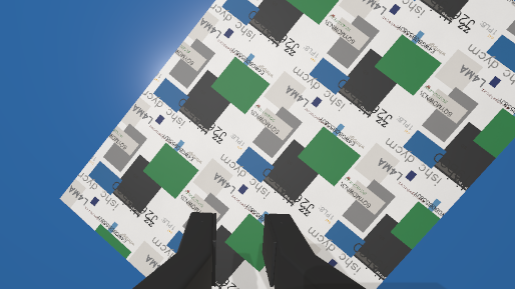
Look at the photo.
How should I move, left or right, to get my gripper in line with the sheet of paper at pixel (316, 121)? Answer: right
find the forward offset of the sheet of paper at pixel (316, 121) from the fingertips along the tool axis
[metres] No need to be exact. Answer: 0.10
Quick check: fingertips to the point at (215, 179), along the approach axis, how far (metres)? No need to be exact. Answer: 0.10
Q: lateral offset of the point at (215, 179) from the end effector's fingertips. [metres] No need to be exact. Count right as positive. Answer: -0.01
